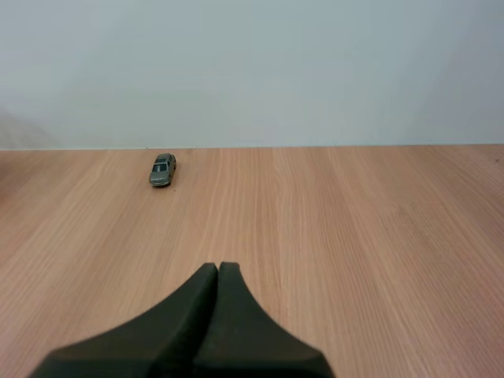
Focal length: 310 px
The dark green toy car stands 22 mm high.
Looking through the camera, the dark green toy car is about 404 mm away.
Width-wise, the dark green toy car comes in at 29 mm.
